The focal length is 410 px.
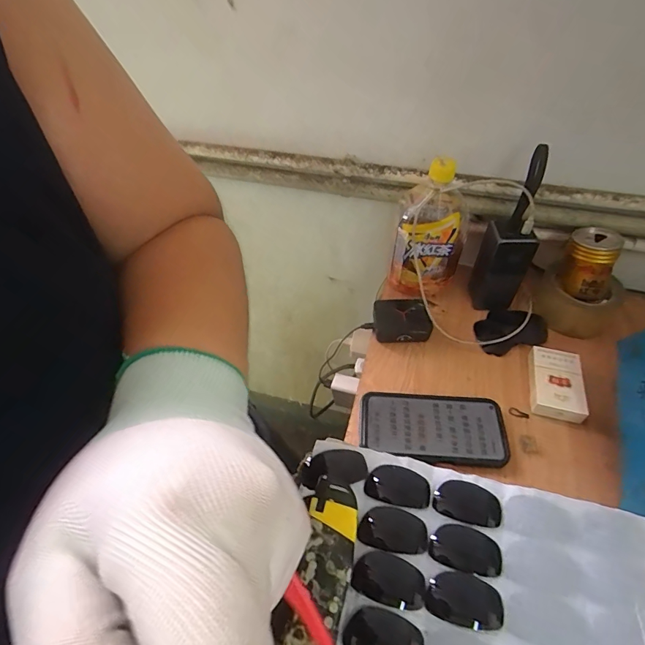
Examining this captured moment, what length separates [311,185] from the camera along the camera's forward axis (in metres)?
0.62

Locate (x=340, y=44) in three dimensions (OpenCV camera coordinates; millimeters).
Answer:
(21, -321, 471)

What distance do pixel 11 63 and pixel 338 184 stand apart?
463 millimetres

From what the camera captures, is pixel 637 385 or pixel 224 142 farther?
pixel 224 142

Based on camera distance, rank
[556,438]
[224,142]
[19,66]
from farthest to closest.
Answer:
[224,142] > [556,438] > [19,66]

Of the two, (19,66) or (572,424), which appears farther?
(572,424)

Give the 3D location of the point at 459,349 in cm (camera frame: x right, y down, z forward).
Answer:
(18.8, 3.6, 56.3)

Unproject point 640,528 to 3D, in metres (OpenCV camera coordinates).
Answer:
(0.255, 0.164, 0.329)

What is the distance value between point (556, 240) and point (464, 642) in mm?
520

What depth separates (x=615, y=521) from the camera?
334mm

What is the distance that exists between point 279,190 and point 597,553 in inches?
24.55

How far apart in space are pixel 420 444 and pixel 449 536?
12.6cm

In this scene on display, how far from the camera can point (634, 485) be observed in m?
0.39

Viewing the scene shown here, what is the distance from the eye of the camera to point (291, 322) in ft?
2.97

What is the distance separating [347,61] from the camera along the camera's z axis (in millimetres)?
487

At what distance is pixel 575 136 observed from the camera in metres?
0.49

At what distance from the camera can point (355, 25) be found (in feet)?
1.45

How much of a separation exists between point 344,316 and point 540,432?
17.69 inches

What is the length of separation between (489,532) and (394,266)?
1.168 ft

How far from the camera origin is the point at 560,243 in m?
0.60

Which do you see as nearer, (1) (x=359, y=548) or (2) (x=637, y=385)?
(1) (x=359, y=548)

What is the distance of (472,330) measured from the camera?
594 millimetres

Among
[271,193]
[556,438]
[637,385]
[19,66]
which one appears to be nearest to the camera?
[19,66]
